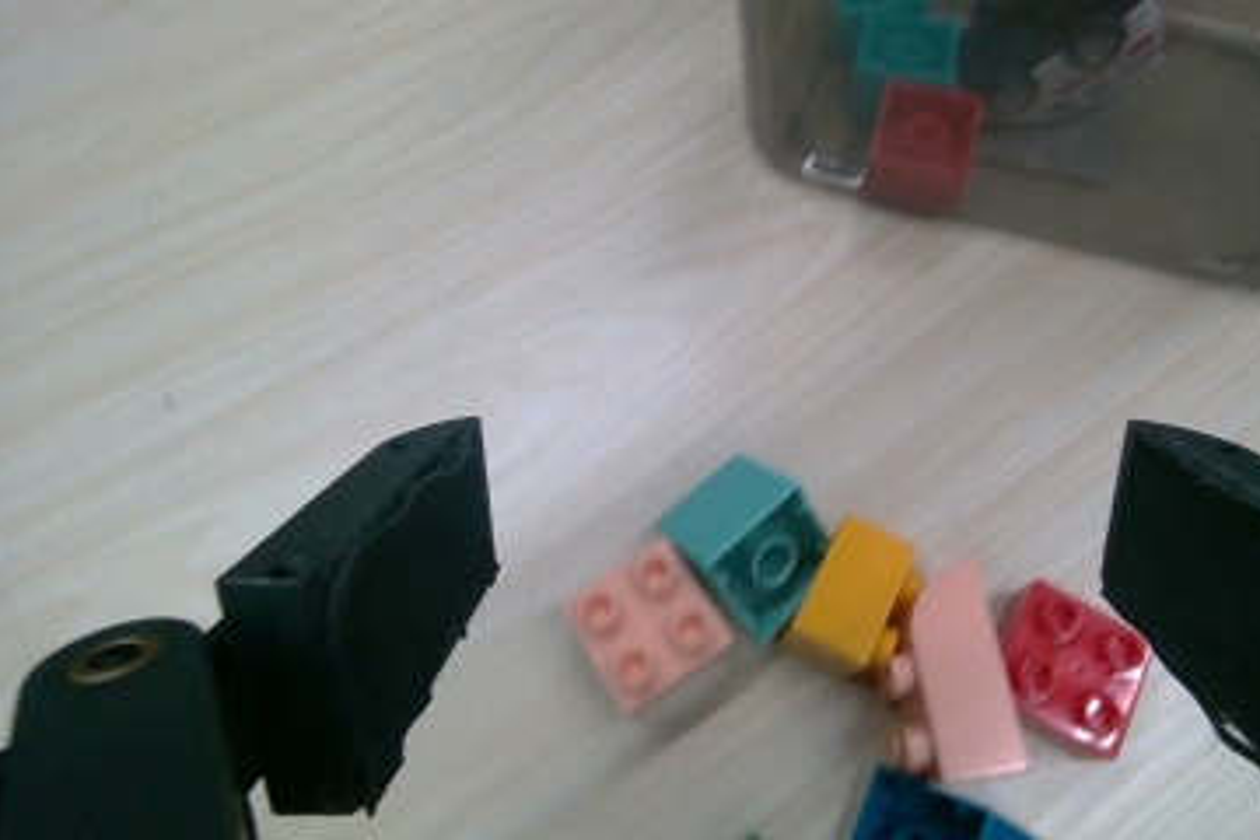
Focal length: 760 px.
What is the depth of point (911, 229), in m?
0.258
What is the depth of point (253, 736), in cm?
6.5
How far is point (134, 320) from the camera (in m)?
0.245
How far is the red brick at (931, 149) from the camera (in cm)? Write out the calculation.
Real size ≈ 3.1 cm
Edges: (876, 136), (975, 160)
Size in pixels = √((975 - 876)² + (160 - 136)²) = 102 px
Depth = focal length · real size / size in pixels = 760 · 3.1 / 102 = 23.1 cm
